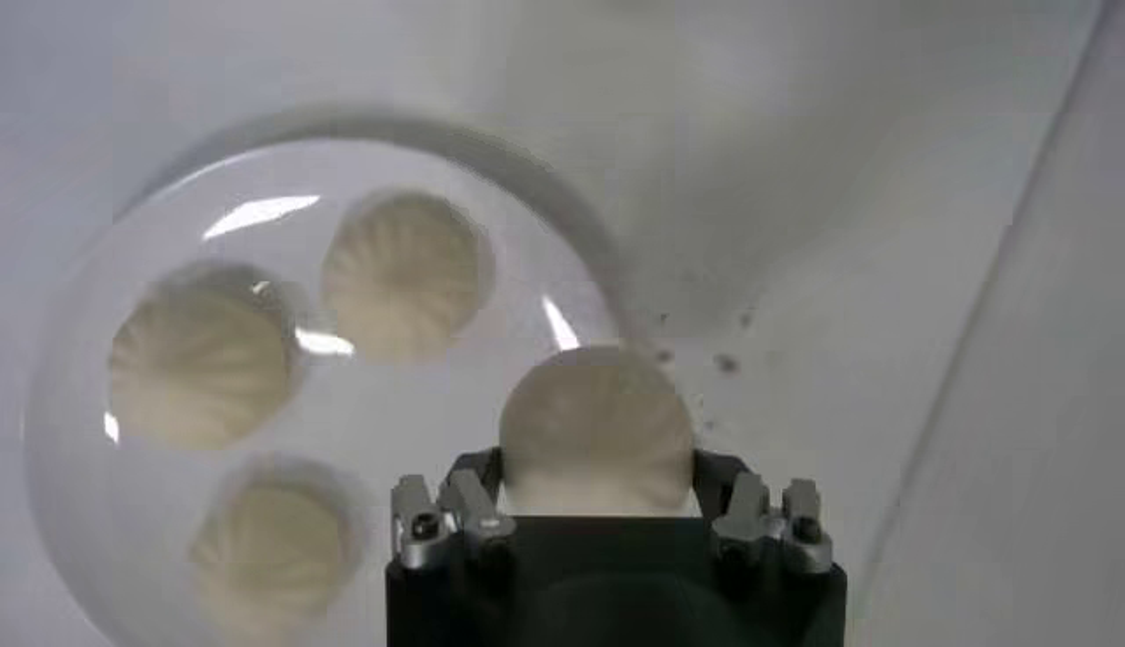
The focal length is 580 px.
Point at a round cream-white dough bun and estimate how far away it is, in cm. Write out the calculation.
Location: (595, 421)
Endpoints: (501, 430), (691, 430)
Span in pixels = 691 - 501 = 190 px
Real span ≈ 7.5 cm
Depth = focal length · real span / span in pixels = 580 · 7.5 / 190 = 22.9 cm
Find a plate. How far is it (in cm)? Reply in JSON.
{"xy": [377, 422], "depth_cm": 34.2}
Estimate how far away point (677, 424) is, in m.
0.227
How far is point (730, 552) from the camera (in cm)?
14.9
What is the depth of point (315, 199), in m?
0.311
